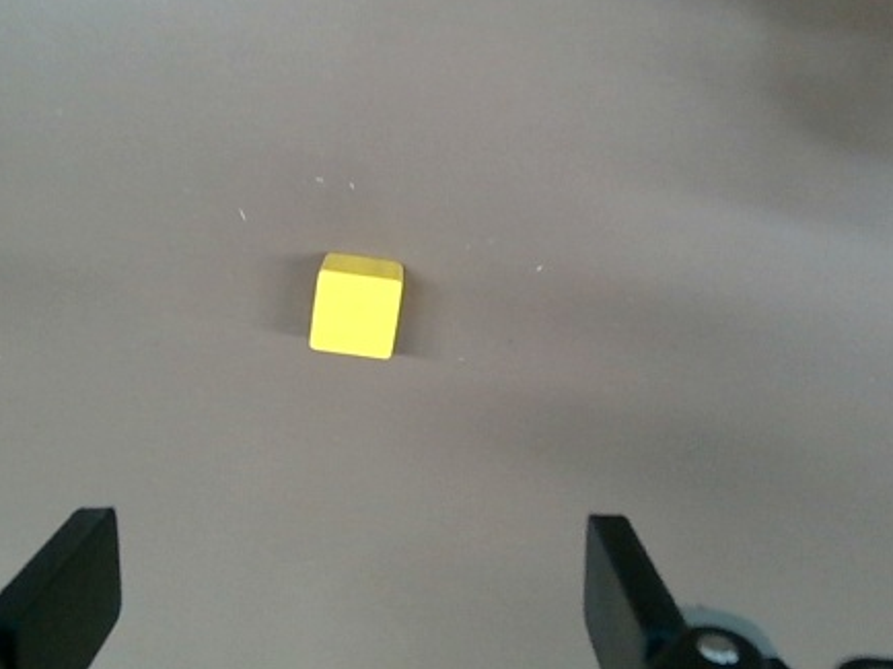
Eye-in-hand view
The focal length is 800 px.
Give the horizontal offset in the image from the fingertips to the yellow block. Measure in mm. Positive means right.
-17
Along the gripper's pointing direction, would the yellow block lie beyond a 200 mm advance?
Yep
